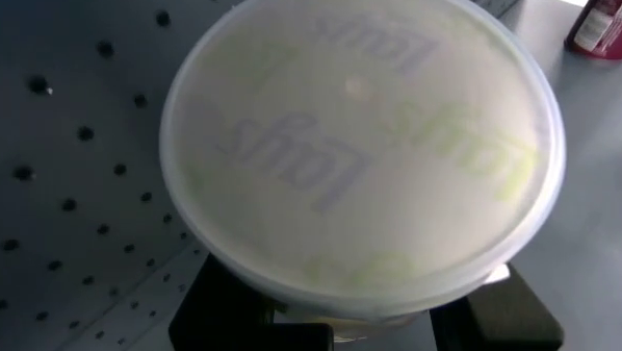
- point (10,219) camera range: 154 mm
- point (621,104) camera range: 314 mm
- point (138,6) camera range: 140 mm
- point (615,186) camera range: 264 mm
